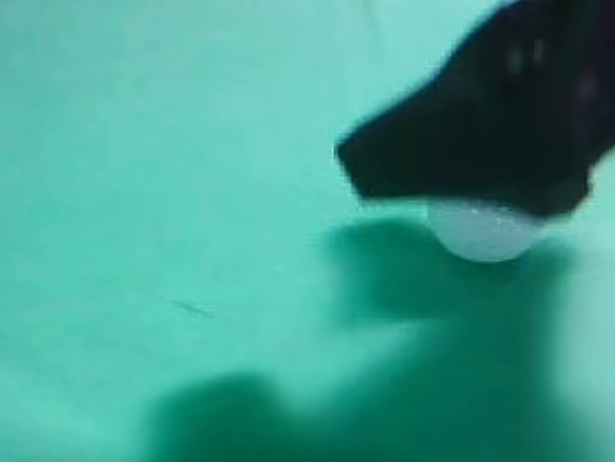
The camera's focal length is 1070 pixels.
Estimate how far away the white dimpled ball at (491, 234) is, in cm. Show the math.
Actual size: about 3.3 cm
Opposite edges: (428, 222), (533, 243)
Size in the image = sqrt((533 - 428)^2 + (243 - 222)^2) = 107 px
Depth = focal length * actual size / size in the image = 1070 * 3.3 / 107 = 33.0 cm
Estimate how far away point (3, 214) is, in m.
0.399
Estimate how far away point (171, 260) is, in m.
0.371
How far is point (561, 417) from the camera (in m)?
0.302
